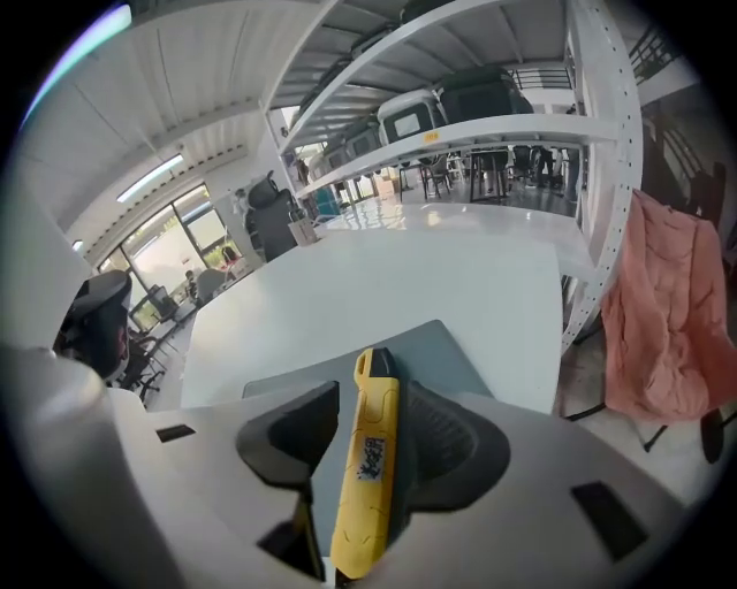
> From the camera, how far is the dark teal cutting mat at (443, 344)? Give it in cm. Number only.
15.5
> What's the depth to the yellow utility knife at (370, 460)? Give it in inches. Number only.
3.2
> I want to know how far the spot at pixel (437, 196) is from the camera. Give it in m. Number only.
3.588
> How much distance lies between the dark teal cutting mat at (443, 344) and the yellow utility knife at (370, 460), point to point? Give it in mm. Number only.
114
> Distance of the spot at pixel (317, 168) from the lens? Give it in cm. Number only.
134.3
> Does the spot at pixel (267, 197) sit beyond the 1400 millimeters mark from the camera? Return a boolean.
False
